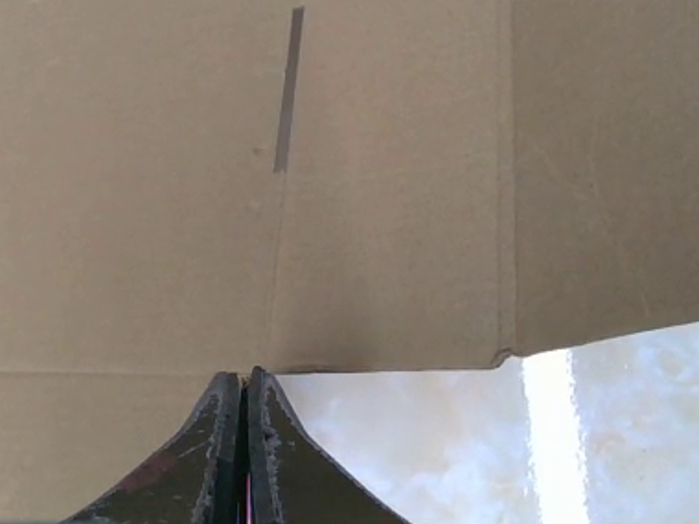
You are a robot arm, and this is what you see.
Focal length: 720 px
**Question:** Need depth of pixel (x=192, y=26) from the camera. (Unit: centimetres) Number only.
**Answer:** 28.8

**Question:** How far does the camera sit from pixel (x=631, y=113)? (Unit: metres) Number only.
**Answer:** 0.242

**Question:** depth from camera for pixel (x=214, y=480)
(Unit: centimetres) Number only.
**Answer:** 8.8

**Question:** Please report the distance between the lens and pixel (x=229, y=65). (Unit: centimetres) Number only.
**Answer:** 28.0

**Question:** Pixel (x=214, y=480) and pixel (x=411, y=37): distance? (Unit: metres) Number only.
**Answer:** 0.212

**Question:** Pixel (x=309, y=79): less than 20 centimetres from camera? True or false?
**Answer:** false

